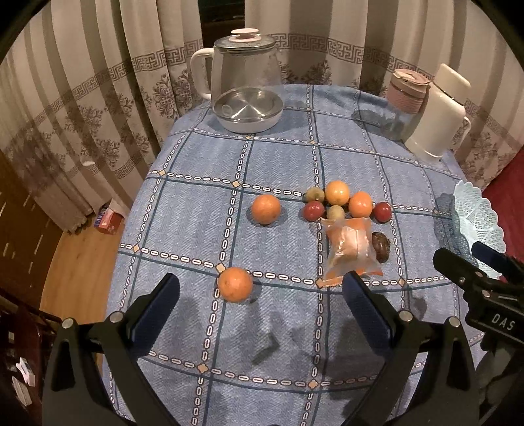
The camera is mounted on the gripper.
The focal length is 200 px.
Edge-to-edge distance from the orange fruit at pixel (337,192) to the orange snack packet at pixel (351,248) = 0.034 metres
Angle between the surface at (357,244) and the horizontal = 19 deg
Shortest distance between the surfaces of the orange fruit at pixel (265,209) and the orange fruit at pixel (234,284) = 0.069 metres
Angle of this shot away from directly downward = 31 deg
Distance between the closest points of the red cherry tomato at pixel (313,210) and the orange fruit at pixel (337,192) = 0.013 metres
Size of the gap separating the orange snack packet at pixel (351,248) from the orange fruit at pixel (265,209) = 0.055 metres
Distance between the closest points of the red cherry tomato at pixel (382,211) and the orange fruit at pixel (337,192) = 0.047 metres
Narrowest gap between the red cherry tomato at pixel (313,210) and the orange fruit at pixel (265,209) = 0.035 metres
